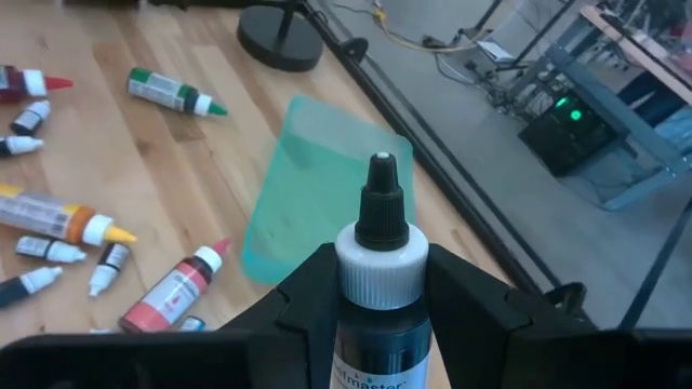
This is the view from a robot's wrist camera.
The distance from the tray seen at column 323, row 184 to the white cap seen at column 380, row 259 is 408mm.
Compared with the scattered bottles seen at column 64, row 216, point column 47, row 31 is farther from the lens by 142mm.
The estimated distance from the scattered bottles seen at column 64, row 216 to point column 340, row 76 is 495mm.
The distance between the lens and the tray seen at column 323, row 184 is 496mm.
